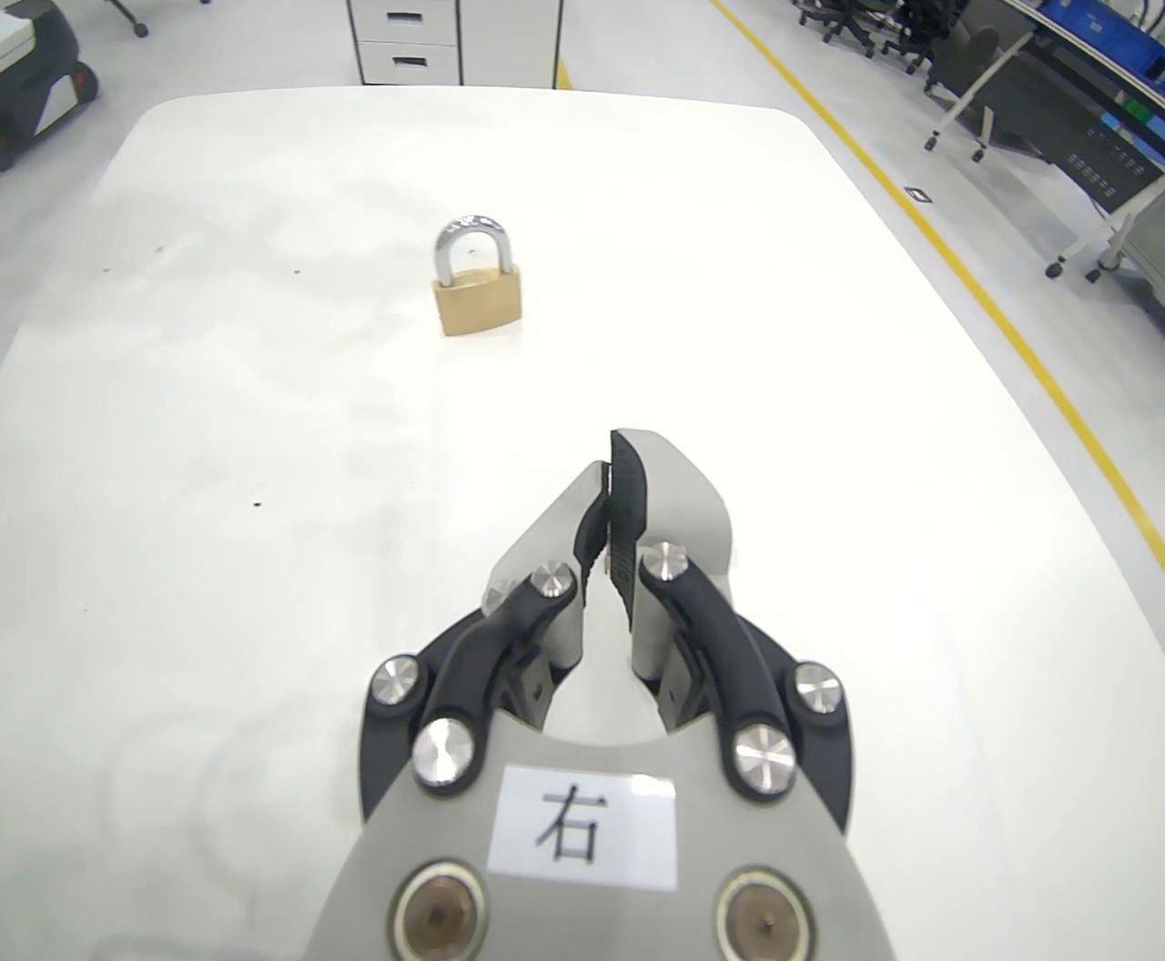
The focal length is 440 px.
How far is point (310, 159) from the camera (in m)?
0.315
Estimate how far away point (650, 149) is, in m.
0.361
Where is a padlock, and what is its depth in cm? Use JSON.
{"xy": [483, 298], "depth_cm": 23.0}
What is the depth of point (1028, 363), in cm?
140.5
